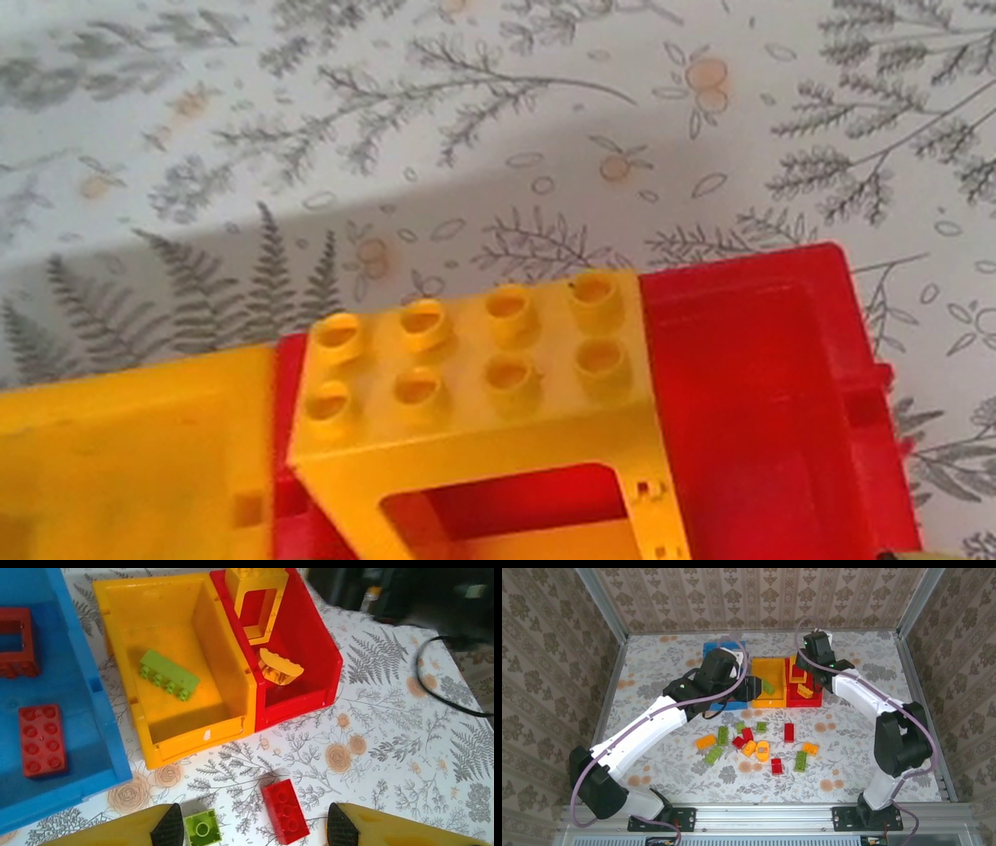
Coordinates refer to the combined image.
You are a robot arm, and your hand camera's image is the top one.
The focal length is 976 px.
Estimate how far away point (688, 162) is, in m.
0.296
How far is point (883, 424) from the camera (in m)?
0.180
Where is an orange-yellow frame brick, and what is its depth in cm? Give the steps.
Location: (494, 459)
Endpoints: (328, 513), (666, 452)
Size in the image = √((666 - 328)² + (513 - 452)²) = 343 px
Real size ≈ 6.3 cm
Depth = focal length × real size / size in the image = 976 × 6.3 / 343 = 17.9 cm
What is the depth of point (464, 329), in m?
0.179
